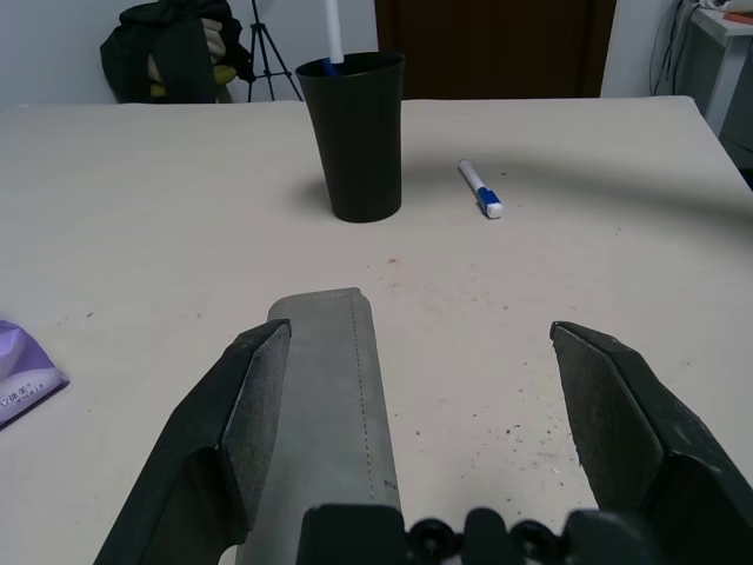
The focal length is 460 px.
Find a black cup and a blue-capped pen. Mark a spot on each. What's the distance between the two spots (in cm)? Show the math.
Black cup: pixel (354, 105), depth ≈ 31.1 cm
Blue-capped pen: pixel (490, 205), depth ≈ 35.4 cm
Offset across the image ≈ 11.8 cm
Depth offset = 35.4 - 31.1 = 4.3 cm
Total distance = √(offset across the image² + depth offset²) = √(11.8² + 4.3²) = 12.6 cm
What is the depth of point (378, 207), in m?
0.368
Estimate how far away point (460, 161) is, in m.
0.438
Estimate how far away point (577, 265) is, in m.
0.296
